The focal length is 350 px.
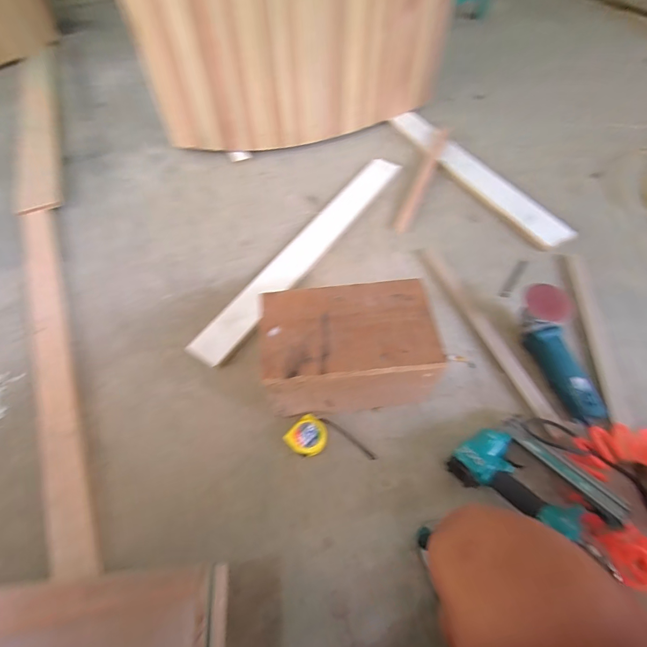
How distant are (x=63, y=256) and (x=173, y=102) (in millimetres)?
592

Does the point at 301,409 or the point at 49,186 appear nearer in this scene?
the point at 301,409

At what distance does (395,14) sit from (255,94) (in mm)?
501

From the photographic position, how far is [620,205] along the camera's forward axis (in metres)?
1.06

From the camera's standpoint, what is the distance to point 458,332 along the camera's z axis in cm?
82.3

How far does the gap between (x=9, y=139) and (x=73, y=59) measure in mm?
837

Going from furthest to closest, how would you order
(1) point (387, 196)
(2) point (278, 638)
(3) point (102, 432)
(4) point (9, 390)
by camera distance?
(1) point (387, 196) > (4) point (9, 390) > (3) point (102, 432) > (2) point (278, 638)

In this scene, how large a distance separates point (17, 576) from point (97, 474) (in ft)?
0.68

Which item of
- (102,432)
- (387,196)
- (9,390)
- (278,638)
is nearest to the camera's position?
(278,638)

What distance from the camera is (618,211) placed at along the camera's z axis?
1043 millimetres

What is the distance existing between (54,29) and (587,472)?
9.513 ft

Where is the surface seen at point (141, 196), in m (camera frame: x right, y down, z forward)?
(-0.597, -0.417, 1.152)

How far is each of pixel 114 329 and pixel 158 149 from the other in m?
0.79

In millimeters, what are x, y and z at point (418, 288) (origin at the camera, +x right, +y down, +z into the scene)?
(173, -64, 636)

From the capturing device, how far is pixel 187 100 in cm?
111.3

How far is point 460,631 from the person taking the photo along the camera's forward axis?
0.698ft

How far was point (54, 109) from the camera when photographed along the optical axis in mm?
1436

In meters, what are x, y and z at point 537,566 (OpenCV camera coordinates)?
(0.125, 0.142, 0.205)

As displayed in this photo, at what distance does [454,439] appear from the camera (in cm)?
66.6

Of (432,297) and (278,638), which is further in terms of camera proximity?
(432,297)

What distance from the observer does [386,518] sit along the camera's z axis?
0.62 m

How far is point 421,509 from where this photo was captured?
61.7 cm

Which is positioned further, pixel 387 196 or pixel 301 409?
pixel 387 196
